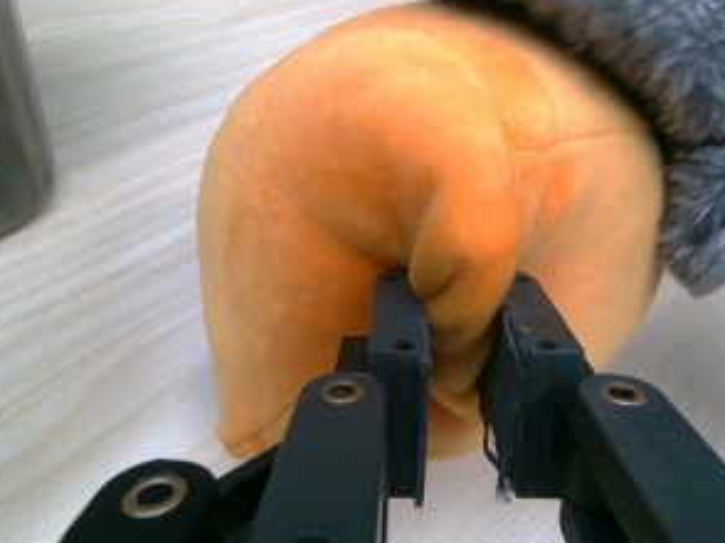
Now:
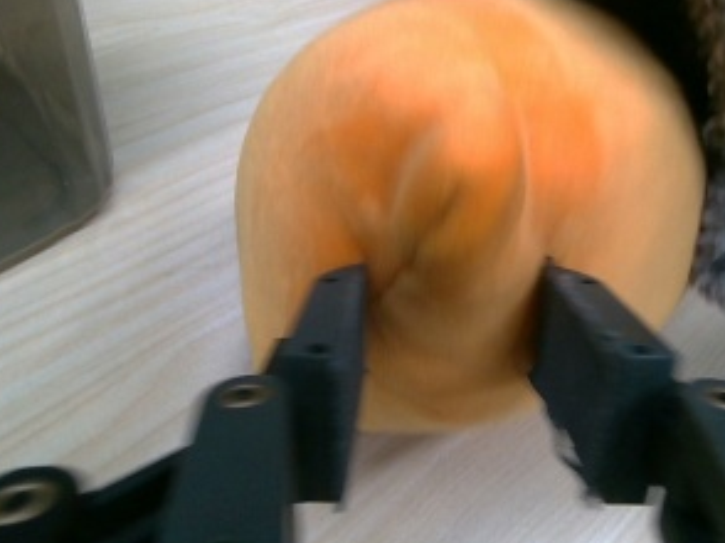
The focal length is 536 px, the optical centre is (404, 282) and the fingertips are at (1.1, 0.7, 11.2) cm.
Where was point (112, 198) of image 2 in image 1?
[53, 199]
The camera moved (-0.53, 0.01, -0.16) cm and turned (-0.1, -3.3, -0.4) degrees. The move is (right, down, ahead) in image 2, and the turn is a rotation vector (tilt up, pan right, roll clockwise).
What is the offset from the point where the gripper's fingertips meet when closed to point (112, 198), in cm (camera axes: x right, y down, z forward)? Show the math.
Same point in image 1: (53, 199)
Lens distortion: small
Without the rotation = (53, 199) rotated by (0.1, 3.3, 0.4) degrees = (96, 199)
Parallax in x = 96 - 112 = -16 px
Pixels from centre = 96 - 404 = -308 px
Depth = (focal length * move right - pixels from centre * move ahead) / parallax = (536 * (-0.53) - (-308) * (-0.16)) / (-16) = (-284.08 - 49.28) / (-16) = -333.36 / (-16) = 20.8 cm
Right of the camera = (x - centre x) * depth / focal length = (112 - 404) * 20.8 / 536 = -11.3 cm
Down from the camera = (y - centre y) * depth / focal length = (198 - 282) * 20.8 / 536 = -3.3 cm
Offset = (right, down, depth) - fingertips = (-11.3, -3.3, 20.8) - (1.1, 0.7, 11.2) = (-12.4, -4.0, 9.6) cm
Would the fingertips close on that exact spot? no
